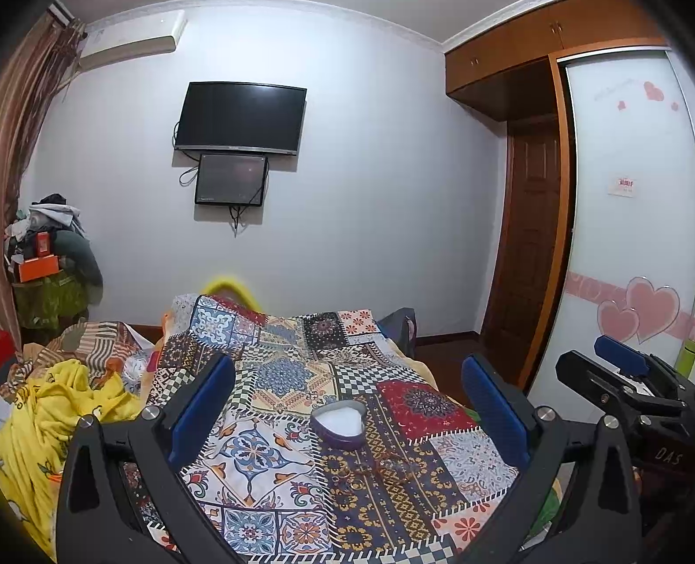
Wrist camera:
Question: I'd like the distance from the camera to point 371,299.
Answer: 182.6cm.

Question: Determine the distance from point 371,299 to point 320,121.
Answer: 120.2cm.

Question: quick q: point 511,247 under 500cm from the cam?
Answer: Yes.

